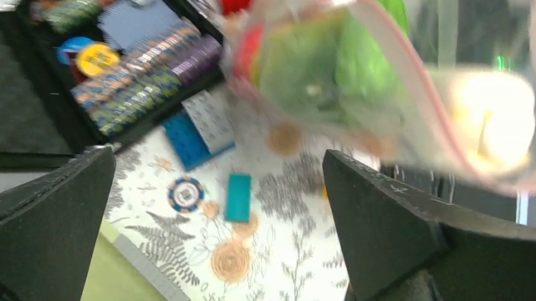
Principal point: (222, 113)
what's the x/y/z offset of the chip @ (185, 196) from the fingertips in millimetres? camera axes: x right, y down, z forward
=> [-39, 74, 248]
